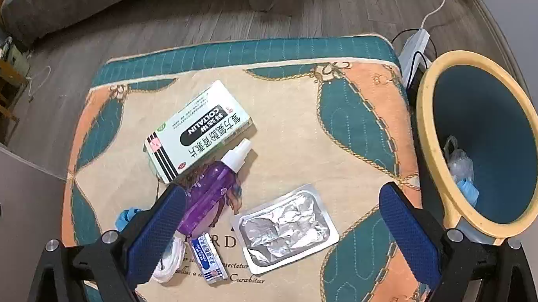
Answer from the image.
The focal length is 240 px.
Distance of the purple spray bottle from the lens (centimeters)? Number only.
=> 23.8
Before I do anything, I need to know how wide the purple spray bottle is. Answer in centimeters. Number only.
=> 3.2
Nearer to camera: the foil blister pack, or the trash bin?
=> foil blister pack
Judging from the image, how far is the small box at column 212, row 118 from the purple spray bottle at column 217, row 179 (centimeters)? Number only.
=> 7.4
